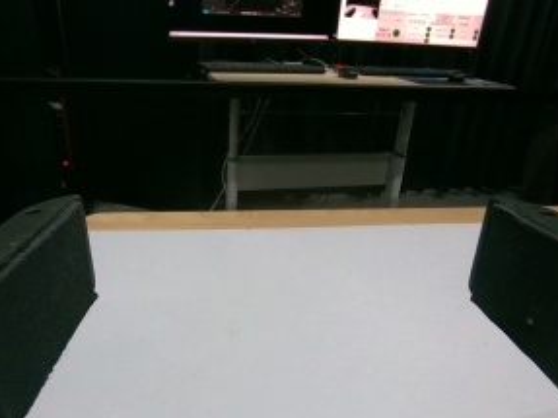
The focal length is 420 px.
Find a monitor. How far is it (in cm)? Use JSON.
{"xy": [391, 22], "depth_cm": 164.3}
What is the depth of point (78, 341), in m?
0.305
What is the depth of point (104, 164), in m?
2.064
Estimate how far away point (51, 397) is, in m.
0.257
